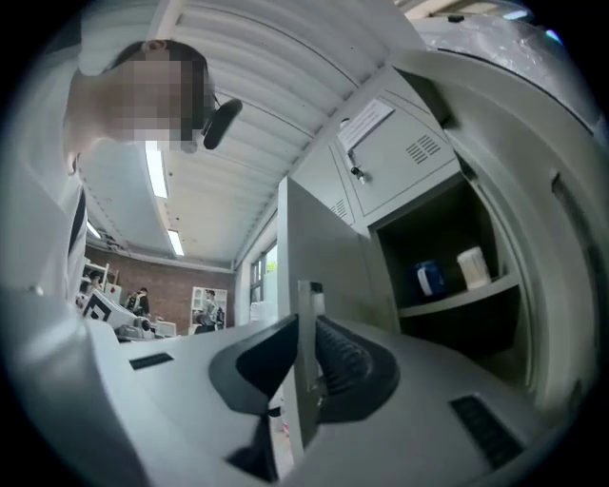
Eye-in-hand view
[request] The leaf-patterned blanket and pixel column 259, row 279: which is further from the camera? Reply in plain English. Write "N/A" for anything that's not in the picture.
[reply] N/A
